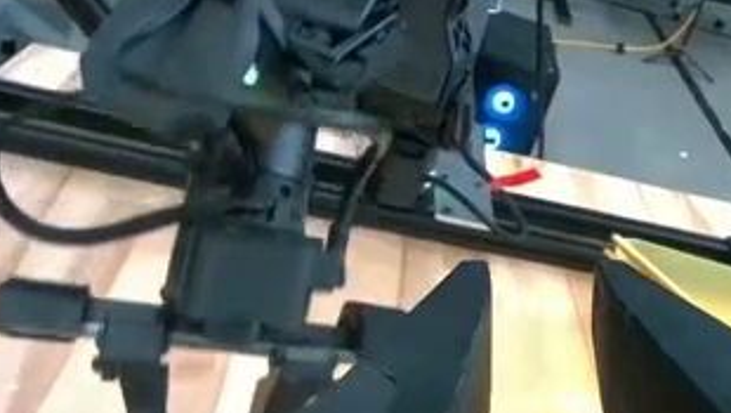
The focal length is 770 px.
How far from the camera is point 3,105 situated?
659mm

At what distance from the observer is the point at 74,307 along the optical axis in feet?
1.077

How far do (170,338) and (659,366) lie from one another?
291mm

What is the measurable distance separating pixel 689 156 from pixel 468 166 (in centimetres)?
265.4

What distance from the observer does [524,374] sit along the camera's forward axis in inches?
20.70

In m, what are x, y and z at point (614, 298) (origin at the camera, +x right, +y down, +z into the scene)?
(0.030, 0.011, 0.091)

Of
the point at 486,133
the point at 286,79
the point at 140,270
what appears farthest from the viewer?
the point at 486,133

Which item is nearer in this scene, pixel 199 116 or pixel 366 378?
pixel 366 378

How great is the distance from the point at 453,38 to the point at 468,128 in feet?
0.302

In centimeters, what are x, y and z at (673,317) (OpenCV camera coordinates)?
(3.4, 1.2, 8.1)

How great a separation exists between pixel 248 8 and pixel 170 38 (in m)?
0.031

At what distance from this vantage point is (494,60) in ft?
6.701

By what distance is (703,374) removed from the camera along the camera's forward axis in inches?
2.67

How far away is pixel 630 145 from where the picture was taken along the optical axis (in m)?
2.981

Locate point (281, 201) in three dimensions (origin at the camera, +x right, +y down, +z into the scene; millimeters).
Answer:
(-36, -3, 352)

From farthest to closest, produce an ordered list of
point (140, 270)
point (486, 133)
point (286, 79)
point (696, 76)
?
point (696, 76) → point (486, 133) → point (140, 270) → point (286, 79)

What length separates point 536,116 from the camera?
2.070 meters

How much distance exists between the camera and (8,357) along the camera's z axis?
466 mm

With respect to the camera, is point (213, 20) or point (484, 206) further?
point (484, 206)

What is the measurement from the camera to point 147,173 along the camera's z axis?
0.634m

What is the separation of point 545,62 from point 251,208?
73.08 inches

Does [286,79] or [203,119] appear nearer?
[203,119]

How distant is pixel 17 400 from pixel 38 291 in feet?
0.475
